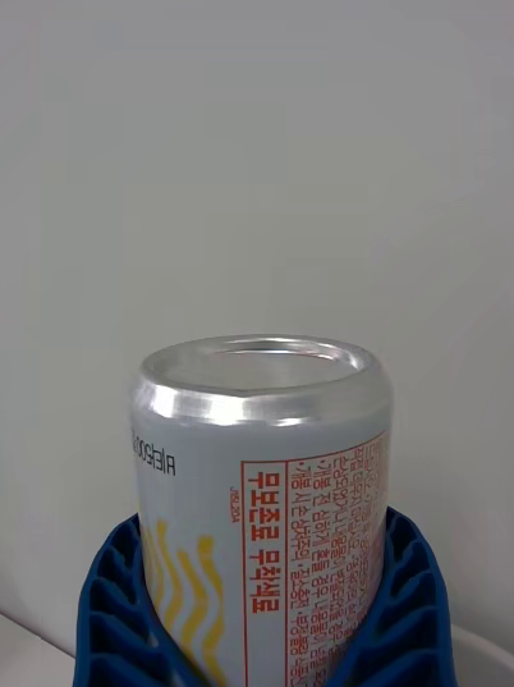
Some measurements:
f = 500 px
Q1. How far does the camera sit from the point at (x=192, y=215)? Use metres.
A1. About 0.230 metres.

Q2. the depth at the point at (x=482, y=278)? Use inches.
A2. About 6.9 inches.

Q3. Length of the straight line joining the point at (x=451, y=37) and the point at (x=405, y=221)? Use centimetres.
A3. About 5.9 centimetres.

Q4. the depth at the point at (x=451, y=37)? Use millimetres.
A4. About 159 millimetres.

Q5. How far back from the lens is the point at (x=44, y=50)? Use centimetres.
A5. About 25.0 centimetres.

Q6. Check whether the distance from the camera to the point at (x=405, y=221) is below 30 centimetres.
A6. Yes.

